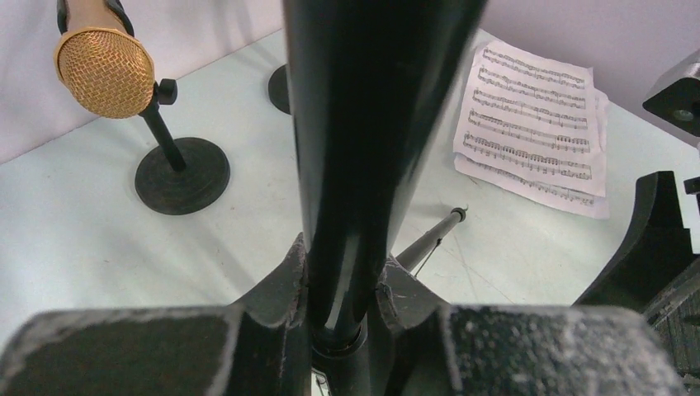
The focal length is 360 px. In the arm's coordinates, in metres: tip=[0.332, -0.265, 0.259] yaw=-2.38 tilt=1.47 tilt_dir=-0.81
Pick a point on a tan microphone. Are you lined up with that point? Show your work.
Tan microphone: at (103, 62)
Spot straight below the gripper: (333, 353)
Gap right in the image ≈ -0.132 m
Gap up in the image ≈ 0.099 m
Image right, in the arm's axes = (cos(yaw), sin(yaw)) = (cos(-2.38), sin(-2.38)) = (-0.724, -0.690)
Image up, in the arm's axes = (-sin(yaw), cos(yaw)) = (0.690, -0.724)
Move = gap right × image right + gap up × image up = -0.132 × (-0.724, -0.690) + 0.099 × (0.690, -0.724) = (0.164, 0.019) m
Target = tip + move = (0.332, -0.265) + (0.164, 0.019) = (0.496, -0.246) m
Distance to move = √(0.164² + 0.019²) = 0.165 m
Lined up (within 0.02 m)? 0.165 ≥ 0.02, so no
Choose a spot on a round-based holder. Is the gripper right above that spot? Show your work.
Round-based holder: at (176, 193)
Spot straight below the gripper: (333, 353)
Gap right in the image ≈ -0.194 m
Gap up in the image ≈ 0.172 m
Image right, in the arm's axes = (cos(yaw), sin(yaw)) = (cos(-2.38), sin(-2.38)) = (-0.724, -0.690)
Image up, in the arm's axes = (-sin(yaw), cos(yaw)) = (0.690, -0.724)
Move = gap right × image right + gap up × image up = -0.194 × (-0.724, -0.690) + 0.172 × (0.690, -0.724) = (0.259, 0.009) m
Target = tip + move = (0.332, -0.265) + (0.259, 0.009) = (0.591, -0.256) m
Distance to move = √(0.259² + 0.009²) = 0.259 m
Lined up (within 0.02 m)? 0.259 ≥ 0.02, so no
